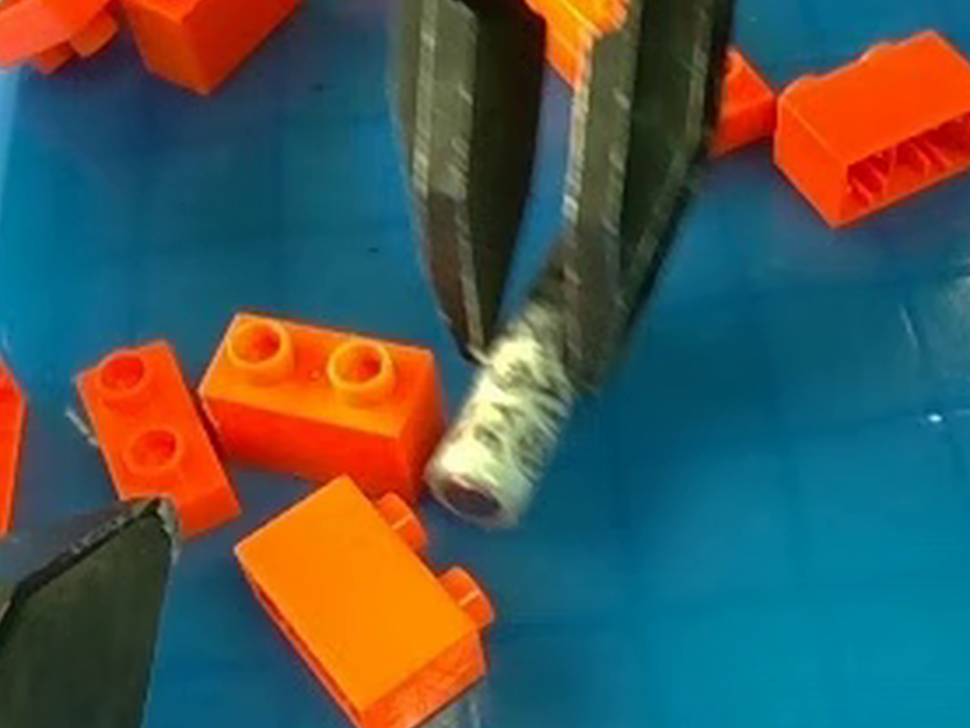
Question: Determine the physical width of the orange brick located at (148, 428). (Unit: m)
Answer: Approximately 0.015 meters

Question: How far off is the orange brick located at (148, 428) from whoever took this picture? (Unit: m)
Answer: Approximately 0.202 meters

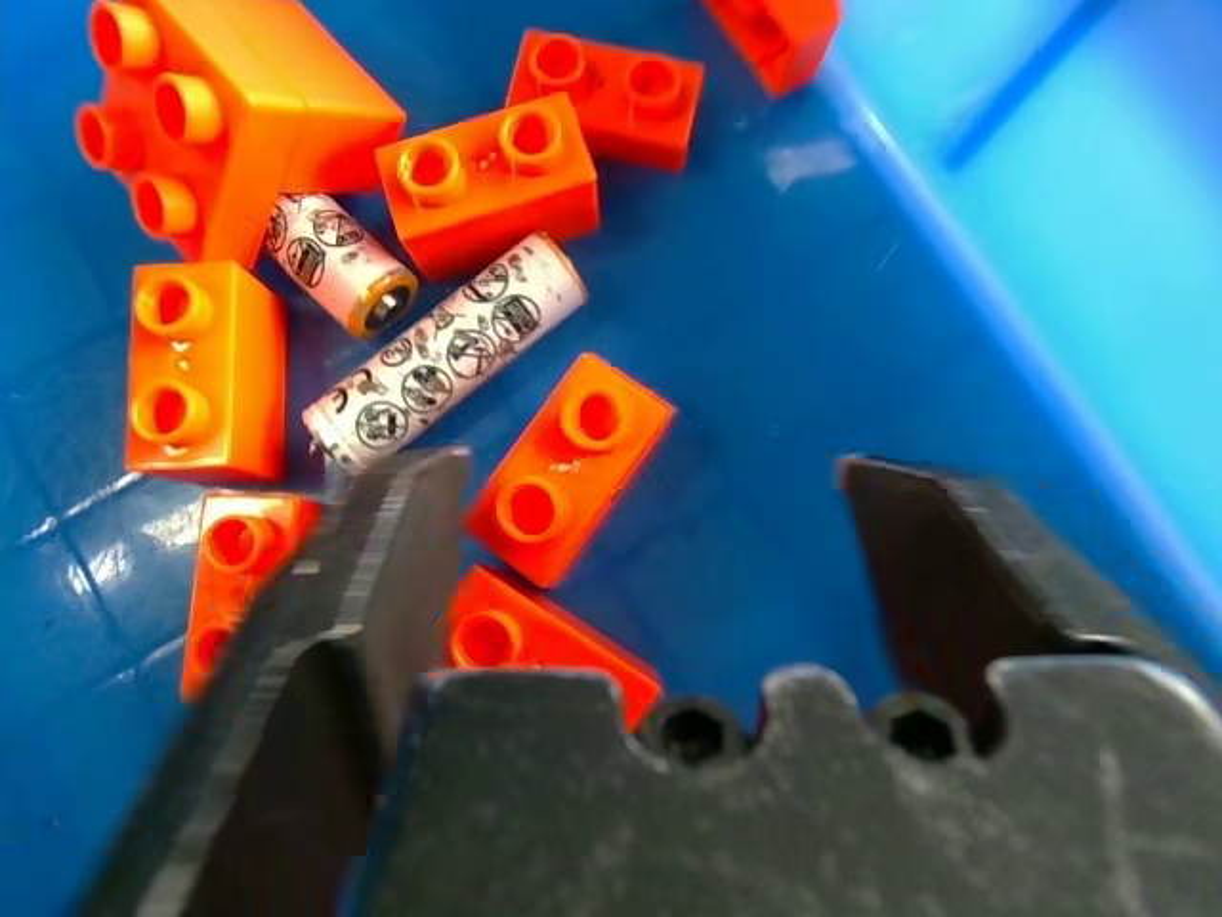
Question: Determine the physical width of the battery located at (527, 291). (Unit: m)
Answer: Approximately 0.014 meters

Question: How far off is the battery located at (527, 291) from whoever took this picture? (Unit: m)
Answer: Approximately 0.120 meters

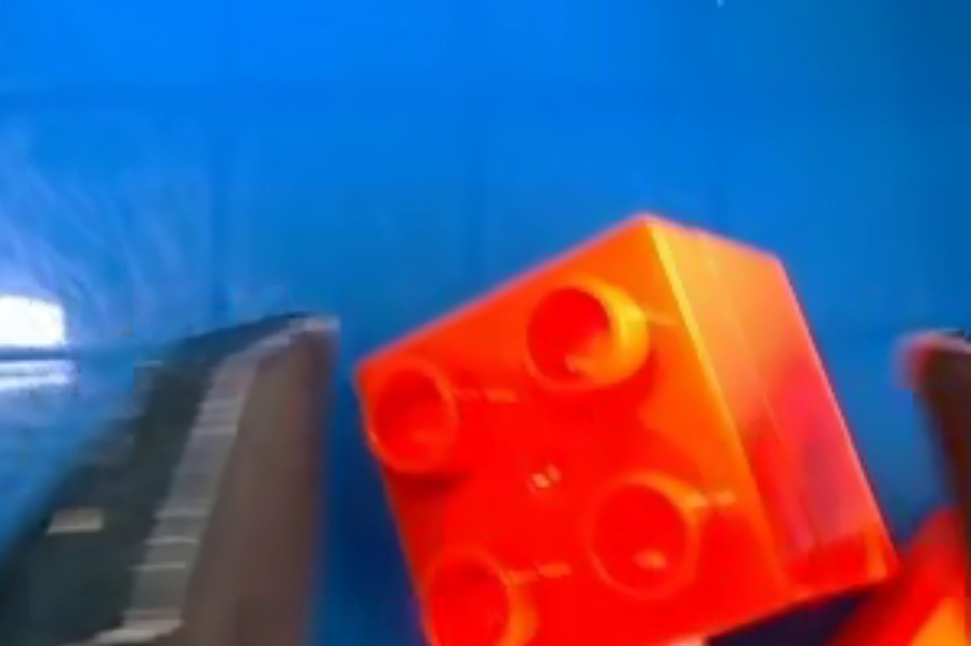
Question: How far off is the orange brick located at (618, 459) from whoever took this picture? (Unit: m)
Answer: Approximately 0.097 meters

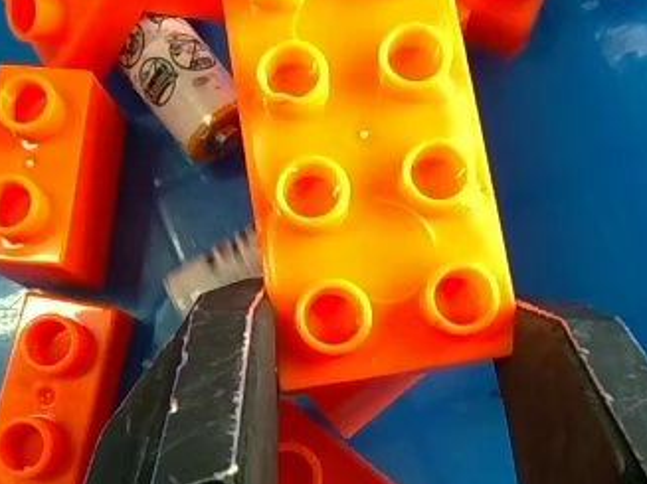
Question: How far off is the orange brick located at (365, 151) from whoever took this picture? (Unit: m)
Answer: Approximately 0.097 meters

